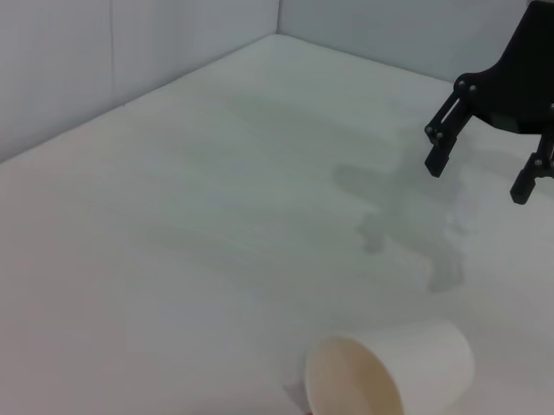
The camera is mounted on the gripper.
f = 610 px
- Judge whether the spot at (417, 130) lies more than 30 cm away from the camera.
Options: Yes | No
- Yes
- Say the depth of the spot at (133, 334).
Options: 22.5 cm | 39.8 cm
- 39.8 cm
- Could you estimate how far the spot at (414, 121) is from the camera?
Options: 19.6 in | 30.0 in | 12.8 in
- 30.0 in
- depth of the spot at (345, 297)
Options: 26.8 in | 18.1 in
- 18.1 in
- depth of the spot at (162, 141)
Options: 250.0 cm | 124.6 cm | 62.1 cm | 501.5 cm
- 62.1 cm
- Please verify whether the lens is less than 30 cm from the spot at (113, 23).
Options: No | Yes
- No
